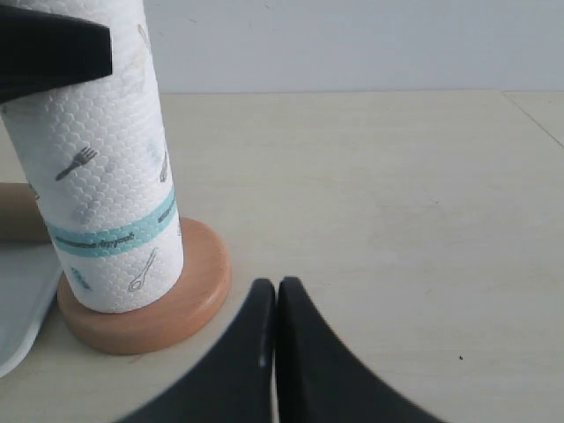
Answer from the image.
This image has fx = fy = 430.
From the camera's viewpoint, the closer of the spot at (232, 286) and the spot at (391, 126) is the spot at (232, 286).
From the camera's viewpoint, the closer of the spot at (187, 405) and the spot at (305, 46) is the spot at (187, 405).
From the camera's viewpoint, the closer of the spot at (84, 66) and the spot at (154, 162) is the spot at (84, 66).
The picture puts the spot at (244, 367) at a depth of 74mm.
